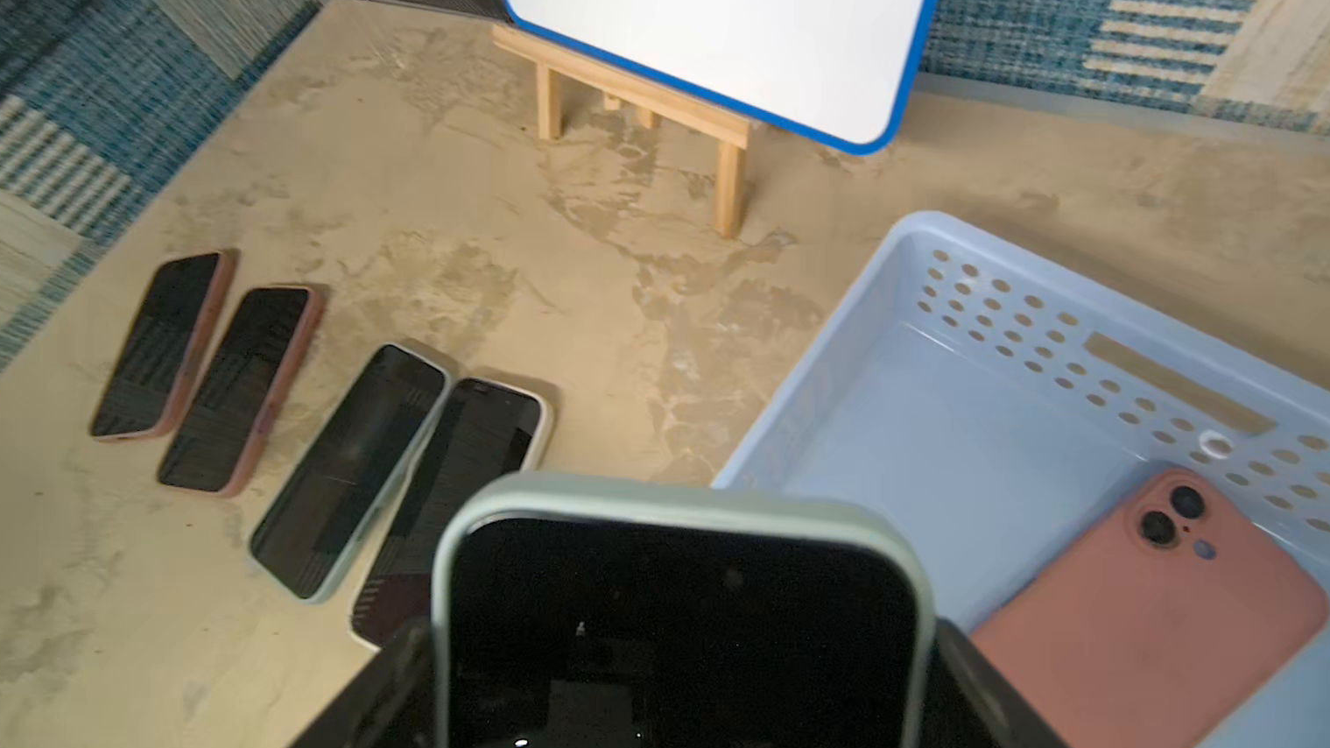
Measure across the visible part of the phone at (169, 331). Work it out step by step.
True size ≈ 15.0 cm
Edges: (129, 438), (199, 254)
Size in pixels = sqrt((199 - 129)^2 + (438 - 254)^2) = 197 px
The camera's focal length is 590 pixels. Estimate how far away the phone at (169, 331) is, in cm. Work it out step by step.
Depth = focal length * true size / size in pixels = 590 * 15.0 / 197 = 44.9 cm
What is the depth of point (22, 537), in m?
0.433
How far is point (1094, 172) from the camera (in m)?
0.375
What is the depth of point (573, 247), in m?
0.439
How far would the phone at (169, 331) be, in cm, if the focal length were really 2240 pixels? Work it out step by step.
Depth = focal length * true size / size in pixels = 2240 * 15.0 / 197 = 170.6 cm
